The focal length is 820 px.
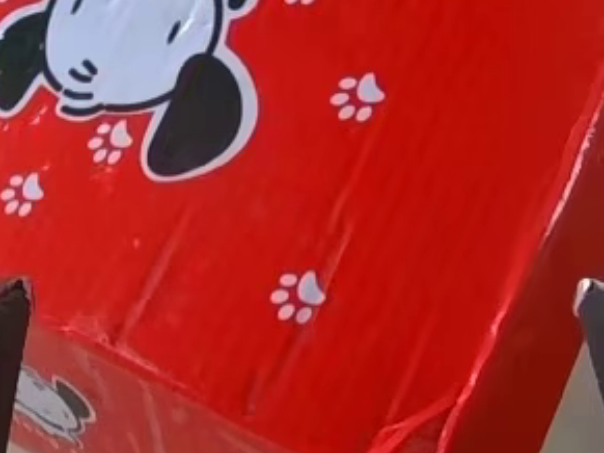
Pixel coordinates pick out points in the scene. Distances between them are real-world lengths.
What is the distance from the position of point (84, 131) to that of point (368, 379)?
2.65 inches

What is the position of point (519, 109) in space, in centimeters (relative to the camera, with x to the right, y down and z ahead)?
(3.4, -1.8, 13.3)

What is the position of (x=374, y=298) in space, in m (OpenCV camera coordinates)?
(0.011, 0.011, 0.128)

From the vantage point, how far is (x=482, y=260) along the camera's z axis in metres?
0.127

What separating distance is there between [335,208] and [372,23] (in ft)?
0.108

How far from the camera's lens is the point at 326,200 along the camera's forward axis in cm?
13.4

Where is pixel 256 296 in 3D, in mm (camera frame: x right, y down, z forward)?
(-7, 11, 131)

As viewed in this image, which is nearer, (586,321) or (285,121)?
(586,321)

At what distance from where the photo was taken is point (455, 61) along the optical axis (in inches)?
5.39

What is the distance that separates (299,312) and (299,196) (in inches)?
0.76

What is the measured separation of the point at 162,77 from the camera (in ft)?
0.480

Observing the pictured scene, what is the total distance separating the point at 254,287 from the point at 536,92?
2.14 inches

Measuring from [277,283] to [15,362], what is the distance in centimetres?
4.7

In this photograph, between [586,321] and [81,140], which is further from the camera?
[81,140]

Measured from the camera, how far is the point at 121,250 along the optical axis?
13.7 centimetres

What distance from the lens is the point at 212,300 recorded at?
0.432ft

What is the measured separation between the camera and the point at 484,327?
12.4 cm

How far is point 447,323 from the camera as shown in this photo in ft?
0.410

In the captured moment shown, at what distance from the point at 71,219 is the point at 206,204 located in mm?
25

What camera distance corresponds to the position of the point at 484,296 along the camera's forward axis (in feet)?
0.411

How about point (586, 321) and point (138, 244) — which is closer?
point (586, 321)
